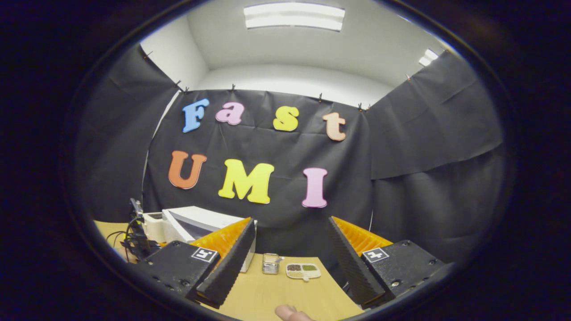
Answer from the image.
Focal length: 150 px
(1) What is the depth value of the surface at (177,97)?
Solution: 1073mm
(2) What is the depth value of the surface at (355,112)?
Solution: 1217mm
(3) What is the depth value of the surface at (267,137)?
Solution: 1102mm
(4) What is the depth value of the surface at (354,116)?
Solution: 1202mm
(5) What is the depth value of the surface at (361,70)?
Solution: 1799mm
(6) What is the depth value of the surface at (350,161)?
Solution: 1070mm
